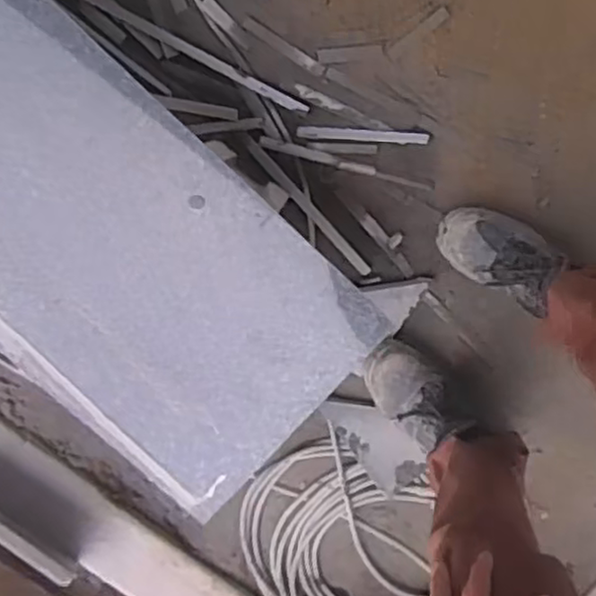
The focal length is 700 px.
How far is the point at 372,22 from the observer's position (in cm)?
102.0

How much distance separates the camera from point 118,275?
95.2cm

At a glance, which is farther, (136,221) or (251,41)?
(251,41)

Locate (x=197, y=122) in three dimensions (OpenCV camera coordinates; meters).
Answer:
(-0.151, -0.271, 1.069)

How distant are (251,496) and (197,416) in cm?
31.3

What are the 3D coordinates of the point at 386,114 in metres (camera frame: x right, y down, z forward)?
(0.139, -0.287, 1.055)

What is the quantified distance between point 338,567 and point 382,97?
833mm

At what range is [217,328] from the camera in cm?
95.7

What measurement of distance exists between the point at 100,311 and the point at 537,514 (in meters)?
0.805

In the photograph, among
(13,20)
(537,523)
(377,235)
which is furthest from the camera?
(537,523)

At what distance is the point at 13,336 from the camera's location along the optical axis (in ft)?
3.281

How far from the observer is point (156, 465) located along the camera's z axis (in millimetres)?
1029

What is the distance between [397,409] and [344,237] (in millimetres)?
286

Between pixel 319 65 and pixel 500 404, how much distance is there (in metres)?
0.637

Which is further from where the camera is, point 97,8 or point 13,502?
point 13,502

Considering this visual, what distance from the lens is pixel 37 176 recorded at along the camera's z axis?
92.5 cm

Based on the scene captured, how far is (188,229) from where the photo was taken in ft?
3.027

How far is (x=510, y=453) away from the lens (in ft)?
3.282

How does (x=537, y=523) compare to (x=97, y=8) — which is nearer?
(x=97, y=8)

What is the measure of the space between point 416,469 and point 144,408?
45.7 cm

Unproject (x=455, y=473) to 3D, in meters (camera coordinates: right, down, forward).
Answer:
(0.204, 0.218, 0.909)

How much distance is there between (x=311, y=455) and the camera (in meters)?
1.237

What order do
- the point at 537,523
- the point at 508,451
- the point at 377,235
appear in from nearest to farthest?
the point at 508,451, the point at 377,235, the point at 537,523
